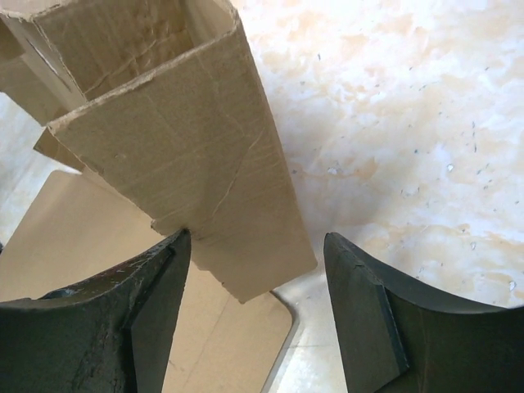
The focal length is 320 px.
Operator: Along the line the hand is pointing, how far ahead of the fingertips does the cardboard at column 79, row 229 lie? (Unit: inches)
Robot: 4.8 inches
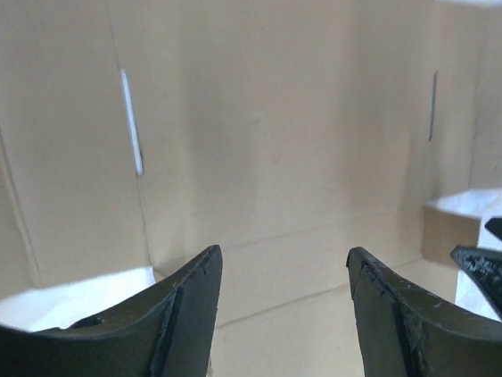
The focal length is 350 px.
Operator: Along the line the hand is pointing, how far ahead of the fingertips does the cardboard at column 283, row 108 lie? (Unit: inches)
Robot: 5.3 inches
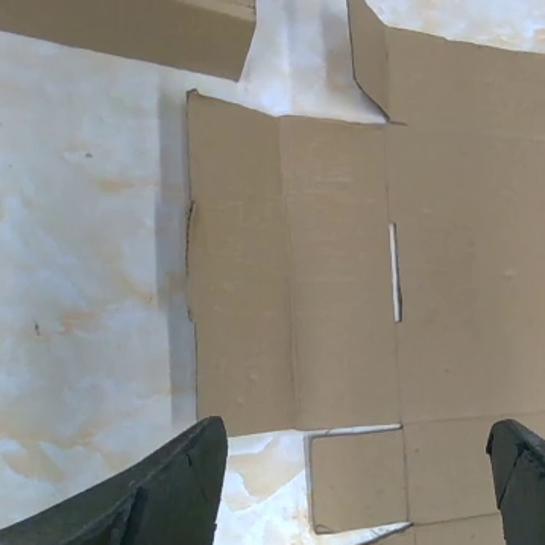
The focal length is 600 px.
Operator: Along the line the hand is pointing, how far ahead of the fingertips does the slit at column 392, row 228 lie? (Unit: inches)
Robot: 8.2 inches
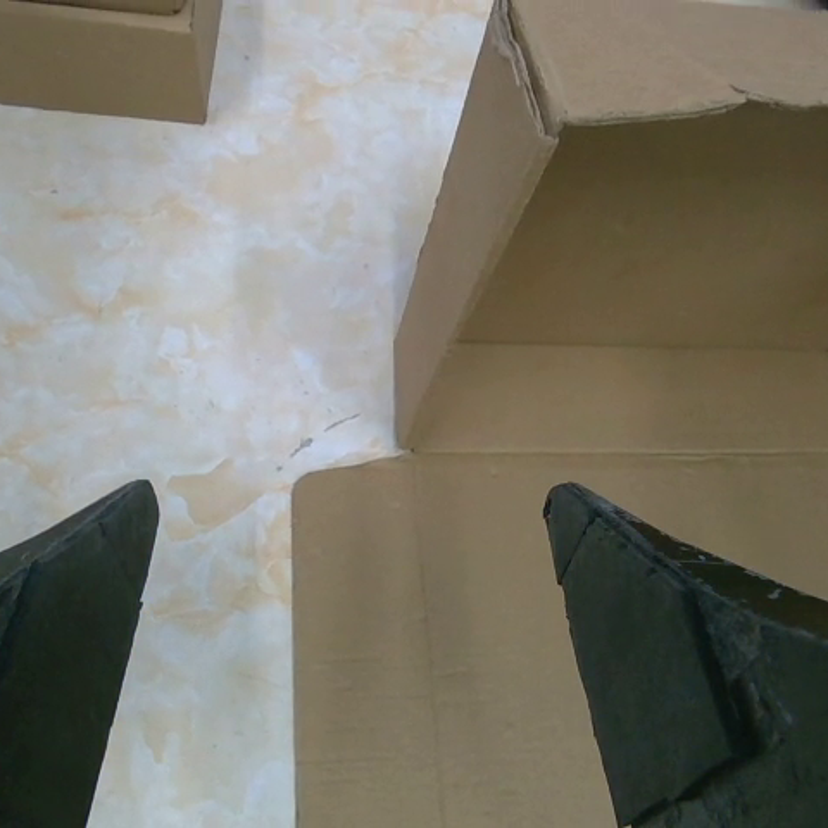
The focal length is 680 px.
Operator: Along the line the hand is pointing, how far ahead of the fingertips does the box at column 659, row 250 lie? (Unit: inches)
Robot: 6.3 inches
